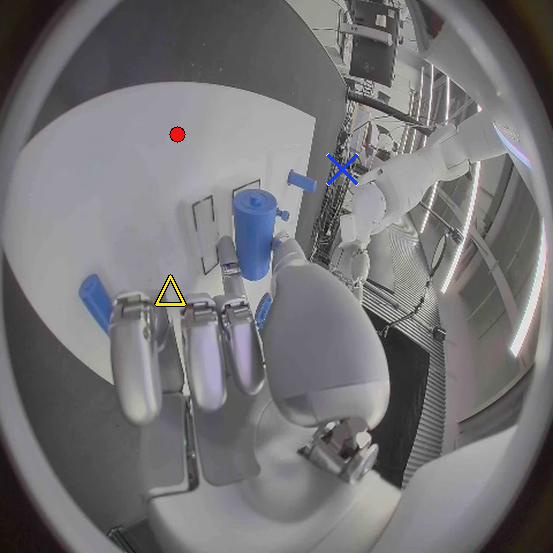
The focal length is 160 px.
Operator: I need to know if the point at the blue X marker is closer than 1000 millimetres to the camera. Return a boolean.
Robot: true
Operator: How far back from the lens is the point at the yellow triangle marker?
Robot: About 114 millimetres.
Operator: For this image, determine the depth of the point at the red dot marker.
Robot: That's 72 millimetres.
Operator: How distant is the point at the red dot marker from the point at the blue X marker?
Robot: Best guess: 718 millimetres.
